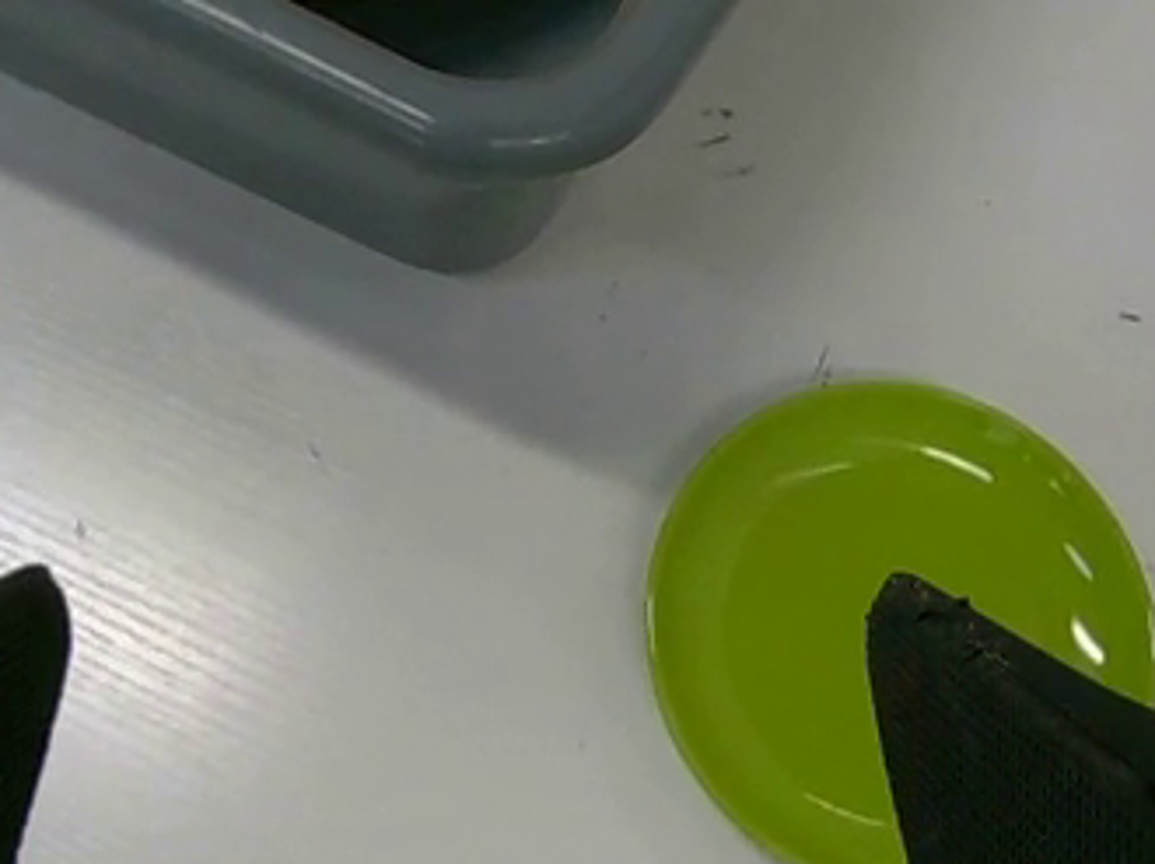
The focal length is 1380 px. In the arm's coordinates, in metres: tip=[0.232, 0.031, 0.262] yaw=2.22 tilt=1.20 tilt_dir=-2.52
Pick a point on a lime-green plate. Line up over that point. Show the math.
Lime-green plate: pixel (775, 617)
Where the gripper would land: (450, 781)
Error right in the image ≈ 0.093 m
Error up in the image ≈ 0.046 m
Image right, in the arm's axes = (cos(yaw), sin(yaw)) = (cos(2.22), sin(2.22)) = (-0.605, 0.797)
Image up, in the arm's axes = (-sin(yaw), cos(yaw)) = (-0.797, -0.605)
Move = error right × image right + error up × image up = 0.093 × (-0.605, 0.797) + 0.046 × (-0.797, -0.605) = (-0.093, 0.046) m
Target = tip + move = (0.232, 0.031) + (-0.093, 0.046) = (0.139, 0.077) m
Distance to move = √((-0.093)² + 0.046²) = 0.104 m
Lined up before moving (within 0.02 m)? 0.104 ≥ 0.02, so no
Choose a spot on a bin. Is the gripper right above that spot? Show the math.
Bin: pixel (523, 120)
Where the gripper would land: (450, 781)
Error right in the image ≈ 0.012 m
Error up in the image ≈ 0.124 m
Image right, in the arm's axes = (cos(yaw), sin(yaw)) = (cos(2.22), sin(2.22)) = (-0.605, 0.797)
Image up, in the arm's axes = (-sin(yaw), cos(yaw)) = (-0.797, -0.605)
Move = error right × image right + error up × image up = 0.012 × (-0.605, 0.797) + 0.124 × (-0.797, -0.605) = (-0.106, -0.065) m
Target = tip + move = (0.232, 0.031) + (-0.106, -0.065) = (0.126, -0.034) m
Distance to move = √((-0.106)² + (-0.065)²) = 0.124 m
Lined up (within 0.02 m)? 0.124 ≥ 0.02, so no
